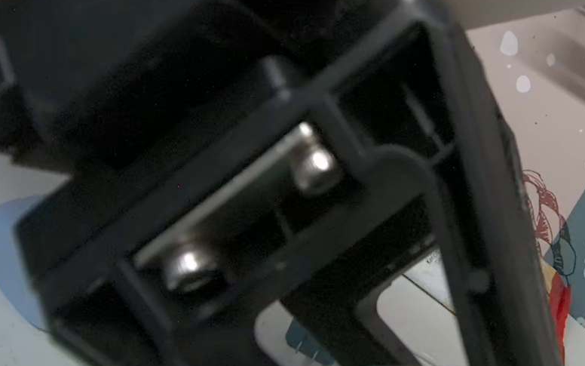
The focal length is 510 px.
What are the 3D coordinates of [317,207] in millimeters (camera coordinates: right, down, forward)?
(4, 3, 71)

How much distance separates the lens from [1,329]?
1.162 feet

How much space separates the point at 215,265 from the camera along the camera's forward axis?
2.92 inches

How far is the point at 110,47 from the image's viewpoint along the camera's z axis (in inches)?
2.55

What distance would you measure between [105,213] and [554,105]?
2.230 ft

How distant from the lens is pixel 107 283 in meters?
0.07

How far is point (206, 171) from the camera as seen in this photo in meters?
0.07

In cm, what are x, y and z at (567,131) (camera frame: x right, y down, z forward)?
(36.8, -6.3, 61.6)

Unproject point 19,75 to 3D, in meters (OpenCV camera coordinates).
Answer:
(-0.029, -0.012, 0.070)

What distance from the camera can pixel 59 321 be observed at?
0.244 ft

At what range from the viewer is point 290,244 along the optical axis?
7.2cm

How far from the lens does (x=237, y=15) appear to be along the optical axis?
0.06 m

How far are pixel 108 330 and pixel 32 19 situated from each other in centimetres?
3.6

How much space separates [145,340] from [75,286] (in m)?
0.01

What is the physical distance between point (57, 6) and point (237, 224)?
32 millimetres

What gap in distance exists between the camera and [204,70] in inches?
2.61
